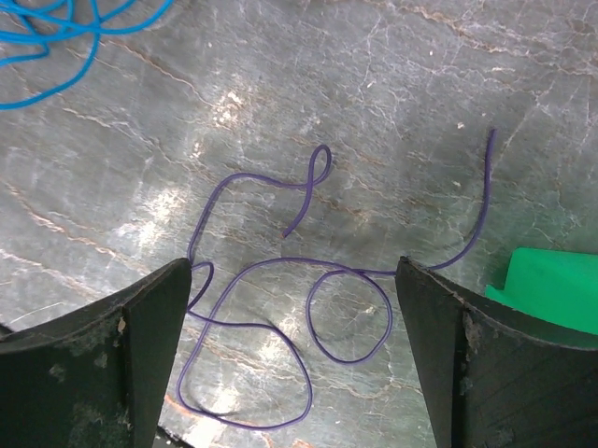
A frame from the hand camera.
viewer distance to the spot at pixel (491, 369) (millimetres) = 80
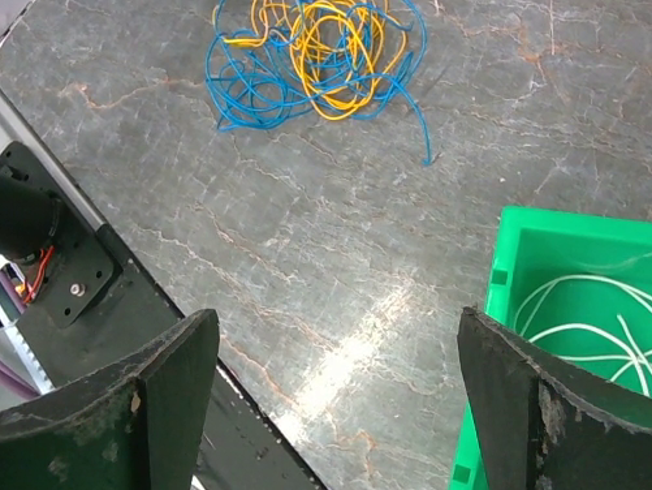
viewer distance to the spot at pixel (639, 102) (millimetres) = 304
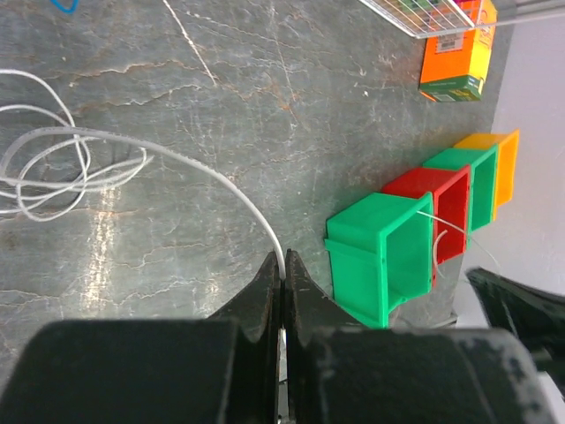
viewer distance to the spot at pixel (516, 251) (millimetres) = 755
